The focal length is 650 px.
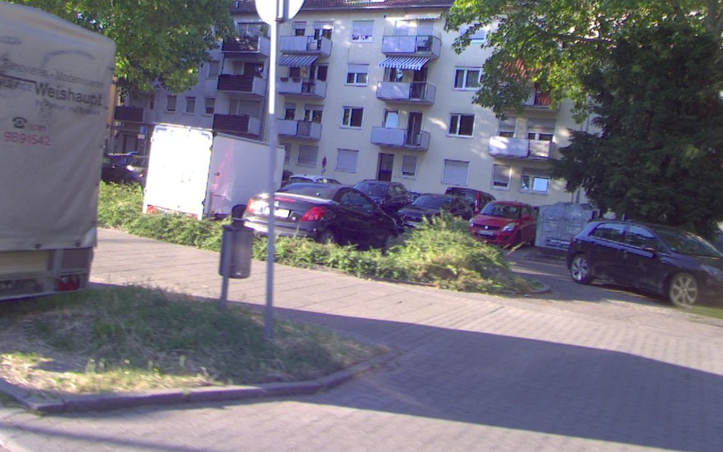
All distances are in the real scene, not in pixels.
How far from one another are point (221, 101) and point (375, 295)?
41.4 m

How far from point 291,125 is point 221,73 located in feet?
27.9

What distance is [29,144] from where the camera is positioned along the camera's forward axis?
4.91 m

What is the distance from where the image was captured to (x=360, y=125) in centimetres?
4776

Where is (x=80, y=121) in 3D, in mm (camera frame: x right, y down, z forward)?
(-2377, -850, 5296)

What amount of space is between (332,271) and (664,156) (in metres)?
13.7

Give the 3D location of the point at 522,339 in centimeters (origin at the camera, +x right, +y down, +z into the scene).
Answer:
(174, 119, 729)

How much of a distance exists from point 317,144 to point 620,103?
25.1m

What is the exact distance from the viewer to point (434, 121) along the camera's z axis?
4034cm

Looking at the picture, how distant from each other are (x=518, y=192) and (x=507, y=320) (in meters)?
30.9

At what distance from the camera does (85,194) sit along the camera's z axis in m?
5.45

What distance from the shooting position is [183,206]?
490 inches

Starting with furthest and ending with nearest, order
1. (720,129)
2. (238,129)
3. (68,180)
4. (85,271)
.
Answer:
(238,129)
(720,129)
(85,271)
(68,180)

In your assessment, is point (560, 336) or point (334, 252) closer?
point (560, 336)

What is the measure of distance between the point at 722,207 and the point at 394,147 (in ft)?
74.0

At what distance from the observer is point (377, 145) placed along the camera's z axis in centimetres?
4067

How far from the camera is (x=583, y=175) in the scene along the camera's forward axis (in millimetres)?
23110

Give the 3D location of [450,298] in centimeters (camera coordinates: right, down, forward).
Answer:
(125, 99, 939)

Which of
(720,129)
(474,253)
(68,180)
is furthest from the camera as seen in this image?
(720,129)

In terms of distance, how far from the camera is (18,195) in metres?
4.89

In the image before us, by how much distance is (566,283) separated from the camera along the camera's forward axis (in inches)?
573

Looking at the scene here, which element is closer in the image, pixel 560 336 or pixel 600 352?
pixel 600 352

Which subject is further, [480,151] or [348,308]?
[480,151]
